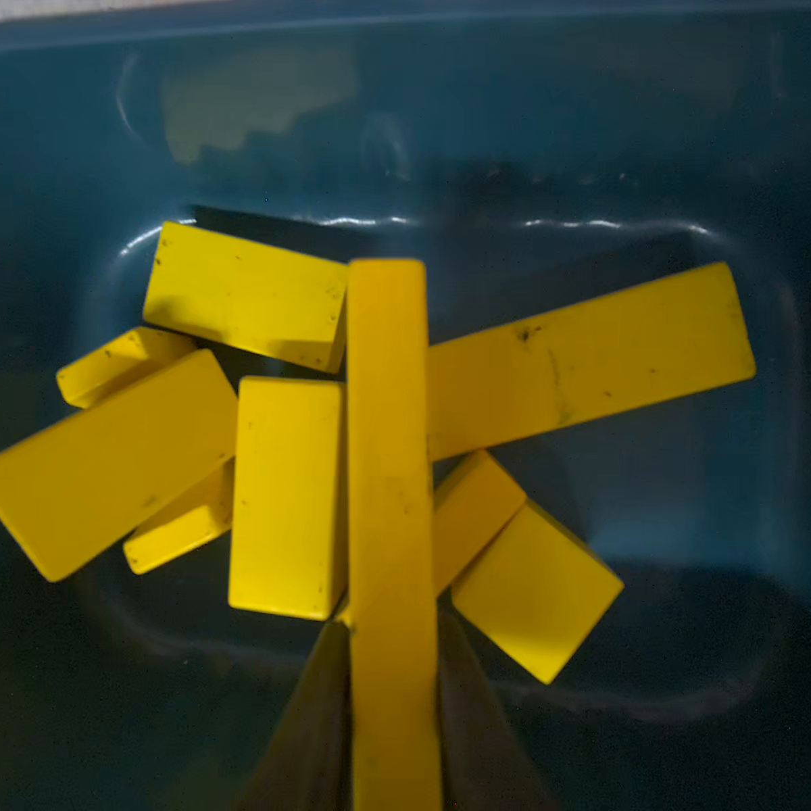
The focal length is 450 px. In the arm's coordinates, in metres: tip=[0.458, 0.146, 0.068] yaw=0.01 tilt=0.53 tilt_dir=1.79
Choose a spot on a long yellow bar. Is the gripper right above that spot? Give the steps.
Long yellow bar: pixel (392, 595)
Spot straight below the gripper: (387, 658)
Error right in the picture ≈ 0.002 m
Error up in the picture ≈ 0.018 m
Picture right, in the arm's axes = (cos(yaw), sin(yaw)) = (cos(0.01), sin(0.01)) = (1.000, 0.010)
Picture up, in the arm's axes = (-sin(yaw), cos(yaw)) = (-0.010, 1.000)
Move = error right × picture right + error up × picture up = 0.002 × (1.000, 0.010) + 0.018 × (-0.010, 1.000) = (0.002, 0.018) m
Target = tip + move = (0.458, 0.146) + (0.002, 0.018) = (0.460, 0.164) m
Distance to move = √(0.002² + 0.018²) = 0.018 m
Lined up (within 0.02 m)? 0.018 < 0.02, so yes
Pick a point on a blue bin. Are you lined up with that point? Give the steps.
Blue bin: pixel (577, 150)
Spot straight below the gripper: (387, 658)
Error right in the picture ≈ 0.043 m
Error up in the picture ≈ 0.109 m
Picture right, in the arm's axes = (cos(yaw), sin(yaw)) = (cos(0.01), sin(0.01)) = (1.000, 0.010)
Picture up, in the arm's axes = (-sin(yaw), cos(yaw)) = (-0.010, 1.000)
Move = error right × picture right + error up × picture up = 0.043 × (1.000, 0.010) + 0.109 × (-0.010, 1.000) = (0.042, 0.109) m
Target = tip + move = (0.458, 0.146) + (0.042, 0.109) = (0.500, 0.255) m
Distance to move = √(0.042² + 0.109²) = 0.117 m
Lined up (within 0.02 m)? 0.117 ≥ 0.02, so no
